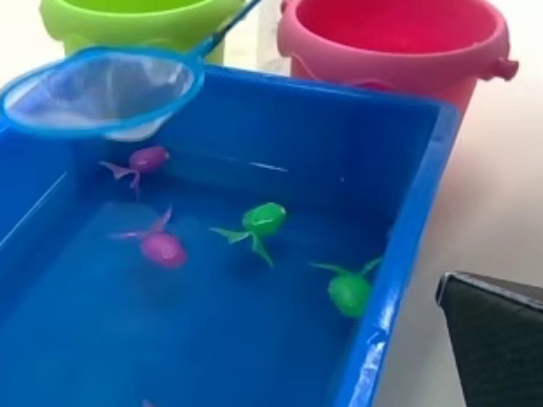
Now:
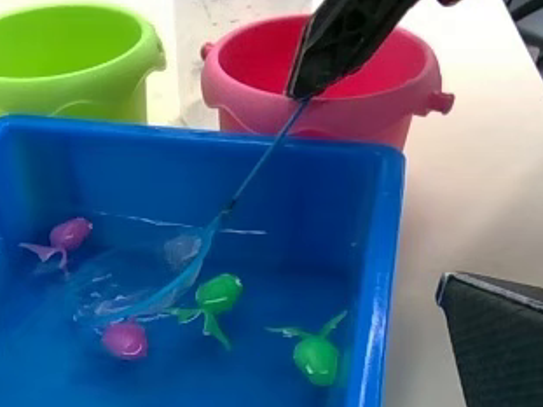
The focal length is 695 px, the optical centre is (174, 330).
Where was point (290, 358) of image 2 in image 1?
[325, 290]
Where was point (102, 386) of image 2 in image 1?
[152, 297]
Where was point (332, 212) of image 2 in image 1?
[385, 159]
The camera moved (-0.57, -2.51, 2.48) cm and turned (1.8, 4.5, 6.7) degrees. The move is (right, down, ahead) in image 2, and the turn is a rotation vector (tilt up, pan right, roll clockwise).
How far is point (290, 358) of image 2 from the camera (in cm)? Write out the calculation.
In image 1: (325, 290)
Lens distortion: small
Without the rotation = (325, 290) rotated by (-1.8, -4.5, -6.7) degrees = (264, 298)
Shift in y = 298 - 358 = -60 px
Pixels from centre = 298 - 330 = -32 px
Depth = (focal length * move down - pixels from centre * move ahead) / shift = (695 * (-2.51) - (-32) * 2.48) / (-60) = (-1744.45 - (-79.36)) / (-60) = -1665.09 / (-60) = 27.8 cm
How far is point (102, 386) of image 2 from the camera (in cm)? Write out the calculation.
In image 1: (152, 297)
Lens distortion: small
Without the rotation = (152, 297) rotated by (-1.8, -4.5, -6.7) degrees = (95, 325)
Shift in y = 325 - 386 = -61 px
Pixels from centre = 325 - 330 = -5 px
Depth = (focal length * move down - pixels from centre * move ahead) / shift = (695 * (-2.51) - (-5) * 2.48) / (-61) = (-1744.45 - (-12.4)) / (-61) = -1732.05 / (-61) = 28.4 cm
